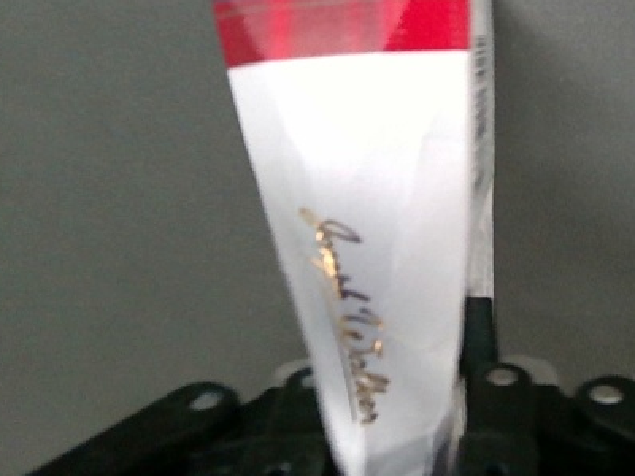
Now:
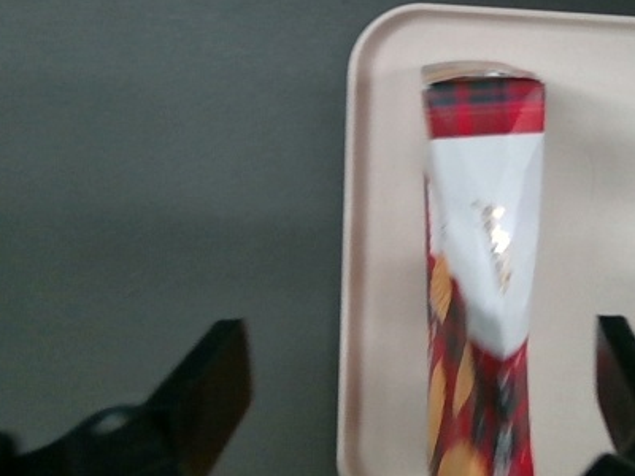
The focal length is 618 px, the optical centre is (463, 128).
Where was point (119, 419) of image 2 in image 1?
on the gripper
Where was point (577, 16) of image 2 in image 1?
out of view
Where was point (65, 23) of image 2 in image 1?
out of view
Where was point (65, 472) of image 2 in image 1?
on the gripper
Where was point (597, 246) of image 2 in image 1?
out of view
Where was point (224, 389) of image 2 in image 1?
on the gripper
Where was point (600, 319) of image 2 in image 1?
on the gripper
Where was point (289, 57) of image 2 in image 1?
out of view
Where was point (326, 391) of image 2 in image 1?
out of view
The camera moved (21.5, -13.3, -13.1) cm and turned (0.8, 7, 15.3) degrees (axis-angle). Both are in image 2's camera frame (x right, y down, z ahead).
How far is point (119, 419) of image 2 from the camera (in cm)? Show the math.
Same point in image 1: it moves with the camera, so can't triangulate
Estimated depth ~ 10.5 cm
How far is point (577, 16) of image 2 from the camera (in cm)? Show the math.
Same point in image 1: out of view, so can't triangulate
Estimated depth ~ 30.1 cm
